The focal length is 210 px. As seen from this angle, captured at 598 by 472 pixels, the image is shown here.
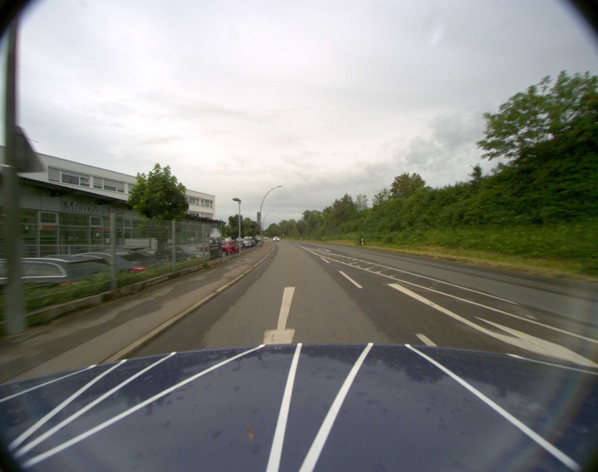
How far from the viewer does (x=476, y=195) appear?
609 inches

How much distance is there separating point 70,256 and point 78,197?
1746cm

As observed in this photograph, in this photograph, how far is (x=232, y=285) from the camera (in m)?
7.27

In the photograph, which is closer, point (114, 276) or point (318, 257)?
point (114, 276)

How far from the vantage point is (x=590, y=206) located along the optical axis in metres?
8.63

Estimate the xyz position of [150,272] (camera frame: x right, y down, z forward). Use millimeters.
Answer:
(-4894, 1132, 6885)

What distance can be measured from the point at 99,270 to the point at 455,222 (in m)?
18.7

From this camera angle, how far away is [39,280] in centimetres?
375

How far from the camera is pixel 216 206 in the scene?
48.0 meters

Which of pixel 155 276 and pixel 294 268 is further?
pixel 294 268

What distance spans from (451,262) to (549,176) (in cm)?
570

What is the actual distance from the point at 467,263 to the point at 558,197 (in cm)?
449

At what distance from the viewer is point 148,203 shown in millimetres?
9356

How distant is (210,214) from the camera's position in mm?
46641

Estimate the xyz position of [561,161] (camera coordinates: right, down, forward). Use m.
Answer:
(12.84, -3.76, 10.30)

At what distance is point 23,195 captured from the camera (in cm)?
1274

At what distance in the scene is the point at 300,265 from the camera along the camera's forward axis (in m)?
12.3

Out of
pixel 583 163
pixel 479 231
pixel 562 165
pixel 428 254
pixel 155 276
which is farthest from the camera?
pixel 428 254

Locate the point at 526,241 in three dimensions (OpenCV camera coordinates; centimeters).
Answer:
(1036, 16, 960)

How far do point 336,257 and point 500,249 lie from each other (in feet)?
30.1

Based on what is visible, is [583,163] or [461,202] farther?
[461,202]

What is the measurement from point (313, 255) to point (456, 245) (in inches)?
397

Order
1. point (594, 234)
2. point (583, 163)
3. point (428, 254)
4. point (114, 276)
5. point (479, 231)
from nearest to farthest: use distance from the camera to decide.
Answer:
1. point (114, 276)
2. point (594, 234)
3. point (583, 163)
4. point (479, 231)
5. point (428, 254)
